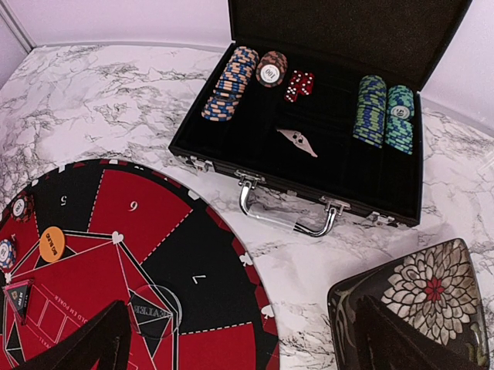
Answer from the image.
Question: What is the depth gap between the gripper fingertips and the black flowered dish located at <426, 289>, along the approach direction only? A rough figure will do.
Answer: About 0.09 meters

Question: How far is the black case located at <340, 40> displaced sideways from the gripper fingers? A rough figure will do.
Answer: 0.14 meters right

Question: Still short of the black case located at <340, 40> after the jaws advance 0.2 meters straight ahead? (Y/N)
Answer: Y

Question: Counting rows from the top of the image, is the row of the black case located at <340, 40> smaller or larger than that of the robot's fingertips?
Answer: Smaller

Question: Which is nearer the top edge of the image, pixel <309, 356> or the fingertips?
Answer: The fingertips

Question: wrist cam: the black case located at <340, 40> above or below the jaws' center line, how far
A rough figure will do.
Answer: 0.13 meters up

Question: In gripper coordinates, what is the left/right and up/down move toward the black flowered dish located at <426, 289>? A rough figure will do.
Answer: 0.21 meters right; 0.12 meters down

